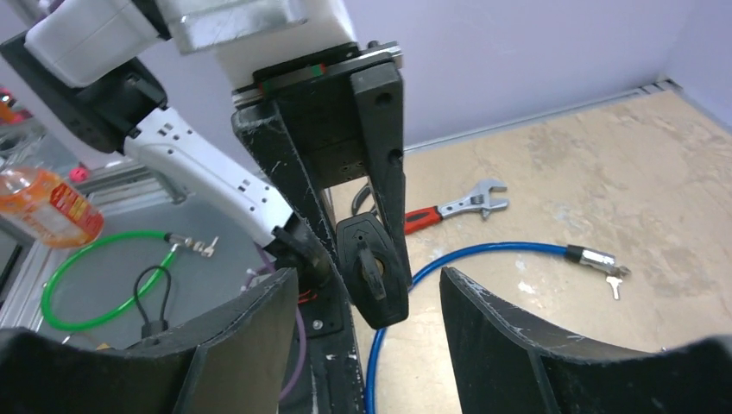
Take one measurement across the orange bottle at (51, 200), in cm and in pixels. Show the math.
Actual size ≈ 10.7 cm
Edge pixels: (29, 233), (64, 181)
Apparent size = √((64 - 29)² + (233 - 181)²) = 63 px
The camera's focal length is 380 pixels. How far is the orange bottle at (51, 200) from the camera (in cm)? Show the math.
Distance = focal length × actual size / apparent size = 380 × 10.7 / 63 = 64.5 cm
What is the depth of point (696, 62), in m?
0.710
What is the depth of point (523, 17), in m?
0.646
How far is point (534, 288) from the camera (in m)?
0.524
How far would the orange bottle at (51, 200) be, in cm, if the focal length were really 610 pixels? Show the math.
Distance = focal length × actual size / apparent size = 610 × 10.7 / 63 = 103.6 cm
